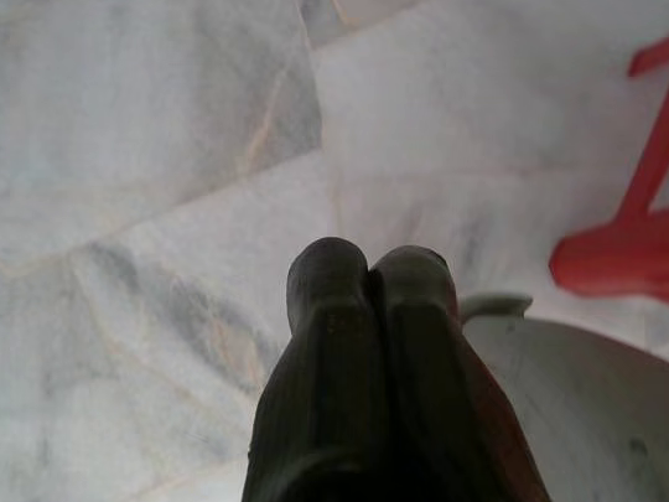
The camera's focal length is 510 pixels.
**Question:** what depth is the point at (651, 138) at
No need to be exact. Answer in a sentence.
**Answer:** The point at (651, 138) has a depth from the camera of 549 millimetres.

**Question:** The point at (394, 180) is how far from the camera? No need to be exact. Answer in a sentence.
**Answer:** The point at (394, 180) is at a depth of 645 millimetres.

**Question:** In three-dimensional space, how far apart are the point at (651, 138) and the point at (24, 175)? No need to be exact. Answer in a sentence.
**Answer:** The 3D distance between the point at (651, 138) and the point at (24, 175) comes to 757 millimetres.

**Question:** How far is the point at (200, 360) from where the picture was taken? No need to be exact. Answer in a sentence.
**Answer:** The distance from the camera to the point at (200, 360) is 630 millimetres.

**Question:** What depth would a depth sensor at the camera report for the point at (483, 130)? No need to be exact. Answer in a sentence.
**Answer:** The point at (483, 130) appears at a camera distance of 649 millimetres.

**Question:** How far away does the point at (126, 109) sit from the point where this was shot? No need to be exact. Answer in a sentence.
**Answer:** The estimated depth of the point at (126, 109) from the camera is 657 millimetres.

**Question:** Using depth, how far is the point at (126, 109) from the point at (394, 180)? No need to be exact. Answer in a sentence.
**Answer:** Taking depth into account, the point at (126, 109) and the point at (394, 180) are 360 millimetres apart.

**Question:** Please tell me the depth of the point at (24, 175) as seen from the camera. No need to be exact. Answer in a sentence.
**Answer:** From where the picture was taken, the point at (24, 175) is about 652 millimetres away.

